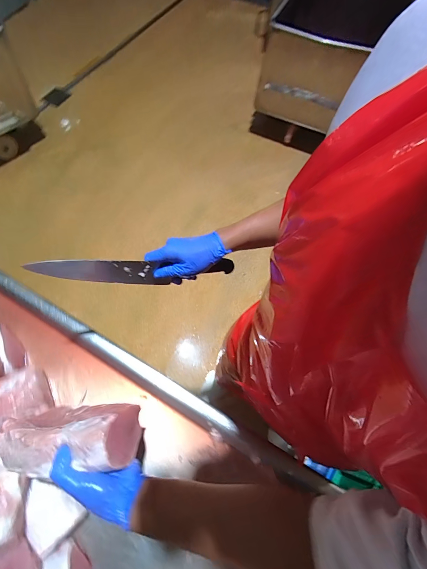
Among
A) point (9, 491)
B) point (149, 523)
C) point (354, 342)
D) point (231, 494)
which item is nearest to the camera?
point (354, 342)

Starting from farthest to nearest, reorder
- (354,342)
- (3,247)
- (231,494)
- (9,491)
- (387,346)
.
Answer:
(3,247)
(9,491)
(231,494)
(354,342)
(387,346)

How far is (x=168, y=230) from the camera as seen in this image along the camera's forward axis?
1.787 meters

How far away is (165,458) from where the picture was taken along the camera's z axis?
1.660 feet

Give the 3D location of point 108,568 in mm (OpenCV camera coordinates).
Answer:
(-184, 491, 431)

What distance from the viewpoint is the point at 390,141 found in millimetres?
185

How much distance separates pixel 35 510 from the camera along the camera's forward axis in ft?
1.330

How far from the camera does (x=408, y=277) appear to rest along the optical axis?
0.181 metres

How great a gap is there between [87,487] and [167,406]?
0.255 metres

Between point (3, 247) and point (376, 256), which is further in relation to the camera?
point (3, 247)

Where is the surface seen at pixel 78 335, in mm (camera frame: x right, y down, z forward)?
(-310, 117, 568)

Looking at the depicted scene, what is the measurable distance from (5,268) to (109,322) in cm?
85.8

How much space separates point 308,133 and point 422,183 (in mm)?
2298

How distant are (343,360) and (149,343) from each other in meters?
1.309

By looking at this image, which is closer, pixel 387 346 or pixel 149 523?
pixel 387 346

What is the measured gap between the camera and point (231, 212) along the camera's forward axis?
1.946m

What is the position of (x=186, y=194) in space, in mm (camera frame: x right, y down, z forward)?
(-204, -615, 1823)

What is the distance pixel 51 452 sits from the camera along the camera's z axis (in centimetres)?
31.5

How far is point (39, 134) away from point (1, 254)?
1.151 meters

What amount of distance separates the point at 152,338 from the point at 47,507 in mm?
1021

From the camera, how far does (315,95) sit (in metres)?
1.791

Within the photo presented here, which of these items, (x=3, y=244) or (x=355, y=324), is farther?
(x=3, y=244)

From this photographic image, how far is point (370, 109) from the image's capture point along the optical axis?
7.81 inches
